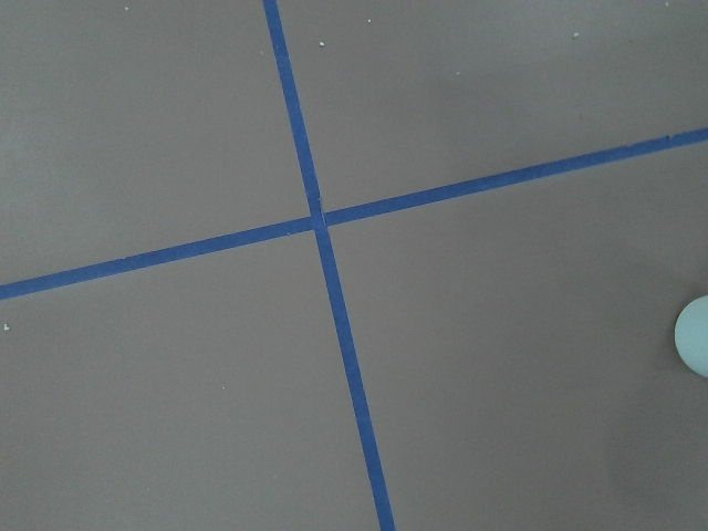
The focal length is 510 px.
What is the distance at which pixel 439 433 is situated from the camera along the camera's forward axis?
1.170 ft

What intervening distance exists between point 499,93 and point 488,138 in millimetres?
35

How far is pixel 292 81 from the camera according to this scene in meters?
0.374

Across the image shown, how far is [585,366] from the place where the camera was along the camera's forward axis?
1.191 feet

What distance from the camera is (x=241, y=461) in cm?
35.1

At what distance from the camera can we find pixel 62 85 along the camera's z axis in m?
0.369

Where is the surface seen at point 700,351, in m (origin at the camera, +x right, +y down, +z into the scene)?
(0.231, 0.056, 0.341)

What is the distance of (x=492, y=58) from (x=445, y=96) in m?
0.047

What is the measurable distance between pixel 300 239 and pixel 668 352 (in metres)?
0.275

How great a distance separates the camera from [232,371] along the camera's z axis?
1.169 feet

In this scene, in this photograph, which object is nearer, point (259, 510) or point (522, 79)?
point (259, 510)

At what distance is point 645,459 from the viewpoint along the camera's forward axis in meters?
0.359

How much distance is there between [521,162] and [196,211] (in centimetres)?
23.7

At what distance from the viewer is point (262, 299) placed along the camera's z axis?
1.184 ft

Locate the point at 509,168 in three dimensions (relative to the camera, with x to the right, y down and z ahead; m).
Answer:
(0.113, -0.072, 0.374)

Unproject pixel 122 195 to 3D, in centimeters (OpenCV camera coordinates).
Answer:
(-16.4, -5.1, 36.4)

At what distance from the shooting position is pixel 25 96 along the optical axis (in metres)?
0.367

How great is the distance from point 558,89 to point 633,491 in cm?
29.3

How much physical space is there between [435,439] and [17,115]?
14.78 inches

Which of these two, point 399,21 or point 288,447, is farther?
point 399,21

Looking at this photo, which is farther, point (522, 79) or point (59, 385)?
point (522, 79)
